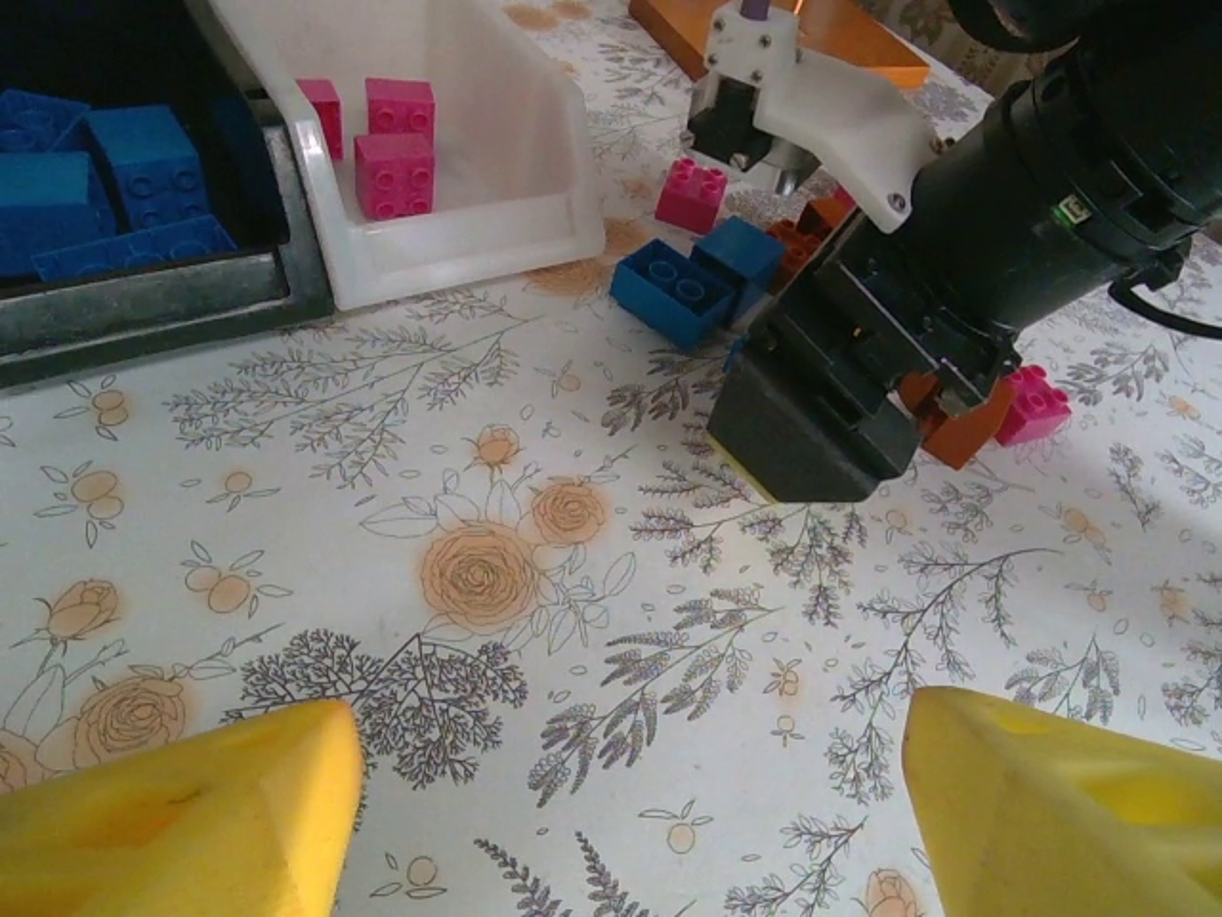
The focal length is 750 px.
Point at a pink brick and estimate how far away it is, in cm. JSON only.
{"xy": [401, 104], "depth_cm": 35.7}
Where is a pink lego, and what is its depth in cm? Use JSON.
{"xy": [694, 191], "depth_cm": 39.3}
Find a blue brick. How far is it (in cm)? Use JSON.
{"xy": [669, 291], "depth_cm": 34.2}
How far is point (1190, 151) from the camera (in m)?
0.162
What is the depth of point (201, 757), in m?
0.076
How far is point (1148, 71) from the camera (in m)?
0.160
